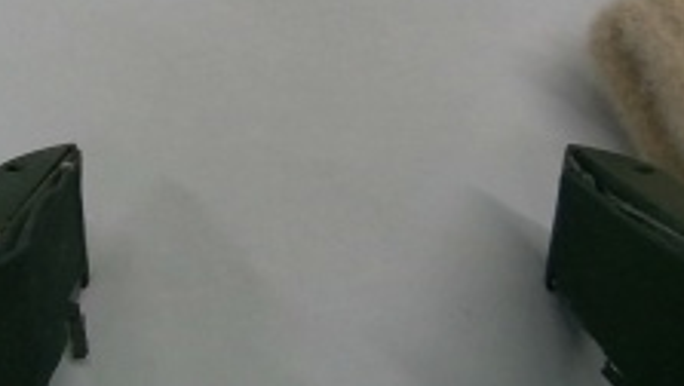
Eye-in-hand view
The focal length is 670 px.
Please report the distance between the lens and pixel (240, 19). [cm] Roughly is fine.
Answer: 13 centimeters or so.
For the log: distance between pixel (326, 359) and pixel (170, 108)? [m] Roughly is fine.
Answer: I'd say 0.05 meters.
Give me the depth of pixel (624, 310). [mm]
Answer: Roughly 82 millimeters.
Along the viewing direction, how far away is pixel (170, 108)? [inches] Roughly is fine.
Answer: Maybe 5 inches.
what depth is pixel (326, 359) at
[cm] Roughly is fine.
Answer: 11 centimeters.
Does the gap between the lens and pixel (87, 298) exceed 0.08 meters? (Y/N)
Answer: Y
